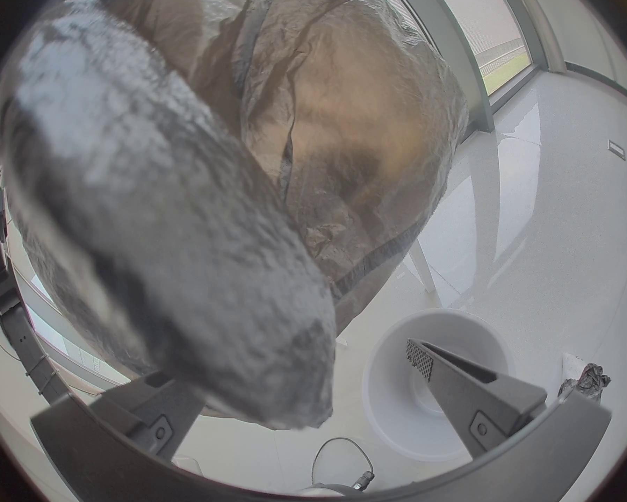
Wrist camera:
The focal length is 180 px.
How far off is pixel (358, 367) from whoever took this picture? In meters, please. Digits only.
0.481
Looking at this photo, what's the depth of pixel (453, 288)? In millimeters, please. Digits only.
431
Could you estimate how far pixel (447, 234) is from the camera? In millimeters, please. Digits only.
530
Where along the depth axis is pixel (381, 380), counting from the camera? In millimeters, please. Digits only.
268
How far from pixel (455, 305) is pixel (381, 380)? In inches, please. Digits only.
12.3
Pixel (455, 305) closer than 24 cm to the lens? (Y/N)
N.
